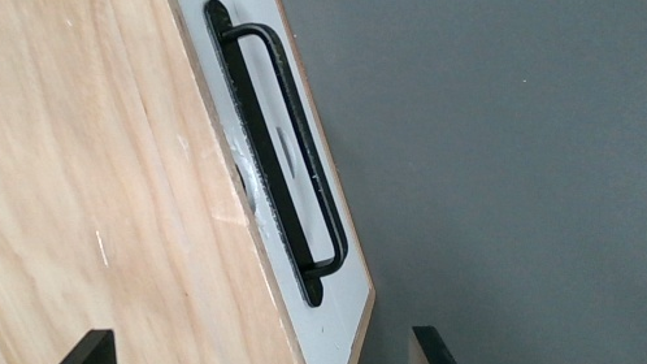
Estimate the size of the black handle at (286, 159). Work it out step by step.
Real span ≈ 16.7 cm
Edge pixels: (241, 23), (326, 276)
Span in pixels = √((326 − 241)² + (276 − 23)²) = 267 px
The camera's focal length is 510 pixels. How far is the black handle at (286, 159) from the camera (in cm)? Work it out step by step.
Depth = focal length × real span / span in pixels = 510 × 16.7 / 267 = 31.9 cm
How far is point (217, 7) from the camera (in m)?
0.31
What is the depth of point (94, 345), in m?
0.14
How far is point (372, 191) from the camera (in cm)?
47.1
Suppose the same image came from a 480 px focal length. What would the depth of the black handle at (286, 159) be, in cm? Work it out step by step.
Depth = focal length × real span / span in pixels = 480 × 16.7 / 267 = 30.0 cm
